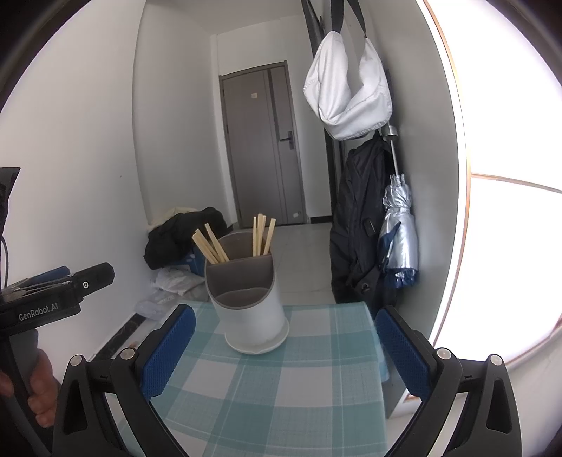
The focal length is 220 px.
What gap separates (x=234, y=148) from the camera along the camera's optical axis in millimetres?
2338

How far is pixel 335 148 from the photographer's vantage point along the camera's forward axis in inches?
34.79

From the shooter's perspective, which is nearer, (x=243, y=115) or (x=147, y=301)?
(x=147, y=301)

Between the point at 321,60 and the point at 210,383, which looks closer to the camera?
the point at 210,383

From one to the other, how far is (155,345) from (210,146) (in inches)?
95.16

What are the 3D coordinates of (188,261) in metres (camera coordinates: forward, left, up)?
(1.271, 0.631, -0.112)

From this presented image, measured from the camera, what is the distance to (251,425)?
19.4cm

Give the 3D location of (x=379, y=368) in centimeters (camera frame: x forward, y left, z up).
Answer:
(26.0, -13.6, -18.4)

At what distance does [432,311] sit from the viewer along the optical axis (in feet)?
1.028

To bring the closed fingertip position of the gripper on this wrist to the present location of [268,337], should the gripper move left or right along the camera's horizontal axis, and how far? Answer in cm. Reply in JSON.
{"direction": "left", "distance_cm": 3.1}

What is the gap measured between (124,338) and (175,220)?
744mm

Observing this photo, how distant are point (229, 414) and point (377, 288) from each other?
1.278ft

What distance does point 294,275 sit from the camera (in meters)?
1.416

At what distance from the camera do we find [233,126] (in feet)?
7.325

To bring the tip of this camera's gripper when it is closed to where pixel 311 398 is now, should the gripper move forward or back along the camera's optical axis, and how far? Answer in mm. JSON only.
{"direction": "forward", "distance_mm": 98}

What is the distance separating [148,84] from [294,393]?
6.148ft

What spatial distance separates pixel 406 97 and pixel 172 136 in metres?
1.703

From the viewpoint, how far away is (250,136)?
2.264m

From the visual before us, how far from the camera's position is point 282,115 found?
212.2 centimetres

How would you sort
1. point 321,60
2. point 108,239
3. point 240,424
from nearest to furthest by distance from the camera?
point 240,424 < point 321,60 < point 108,239

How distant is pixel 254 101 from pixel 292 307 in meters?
2.455

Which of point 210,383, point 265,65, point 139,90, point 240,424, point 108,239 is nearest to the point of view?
point 240,424

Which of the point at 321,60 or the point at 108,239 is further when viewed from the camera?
the point at 108,239

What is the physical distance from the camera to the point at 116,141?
0.841m

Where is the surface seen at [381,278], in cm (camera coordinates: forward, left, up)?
(43.7, -20.5, -7.5)

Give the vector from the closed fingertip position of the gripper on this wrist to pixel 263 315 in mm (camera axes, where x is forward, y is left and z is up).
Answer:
(167, 35, -66)

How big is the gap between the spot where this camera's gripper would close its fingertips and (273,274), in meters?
0.183
